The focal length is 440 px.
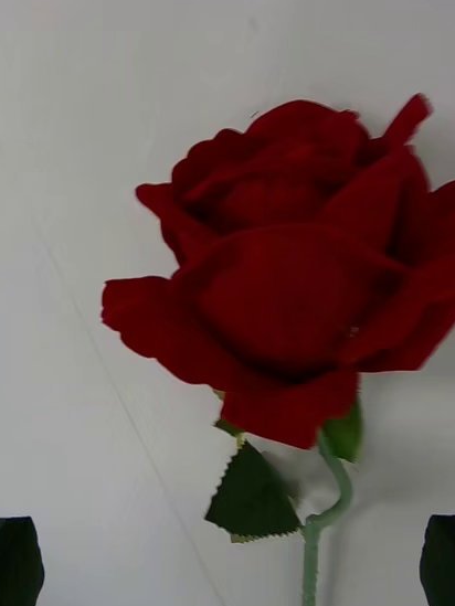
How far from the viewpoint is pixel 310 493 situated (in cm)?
17.8

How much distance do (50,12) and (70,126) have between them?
0.046 meters

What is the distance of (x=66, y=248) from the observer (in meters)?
0.228

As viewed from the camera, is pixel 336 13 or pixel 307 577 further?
pixel 307 577

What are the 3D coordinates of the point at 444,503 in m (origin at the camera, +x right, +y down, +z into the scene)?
(0.074, 0.069, 0.146)

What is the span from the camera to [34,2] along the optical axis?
0.633ft

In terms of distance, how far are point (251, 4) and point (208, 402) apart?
153 millimetres

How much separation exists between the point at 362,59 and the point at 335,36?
0.011 m

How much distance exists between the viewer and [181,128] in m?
0.167

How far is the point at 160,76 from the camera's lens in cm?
16.6

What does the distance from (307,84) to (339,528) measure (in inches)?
6.52

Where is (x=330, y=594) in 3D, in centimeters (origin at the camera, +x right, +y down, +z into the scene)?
(4.6, 12.9, 18.7)

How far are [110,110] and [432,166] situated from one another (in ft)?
0.430

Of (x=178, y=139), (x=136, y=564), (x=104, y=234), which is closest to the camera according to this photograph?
(x=178, y=139)

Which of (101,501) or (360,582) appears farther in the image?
(101,501)

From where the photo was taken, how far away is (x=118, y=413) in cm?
24.1

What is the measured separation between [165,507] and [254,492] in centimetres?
8.0

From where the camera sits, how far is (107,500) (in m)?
0.275

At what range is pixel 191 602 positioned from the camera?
252 mm

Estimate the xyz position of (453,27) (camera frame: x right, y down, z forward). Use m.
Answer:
(0.057, -0.070, 0.112)

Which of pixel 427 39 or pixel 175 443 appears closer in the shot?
pixel 427 39

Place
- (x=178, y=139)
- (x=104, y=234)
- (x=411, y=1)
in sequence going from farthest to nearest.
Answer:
1. (x=104, y=234)
2. (x=178, y=139)
3. (x=411, y=1)

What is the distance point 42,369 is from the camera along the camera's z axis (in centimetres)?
27.7
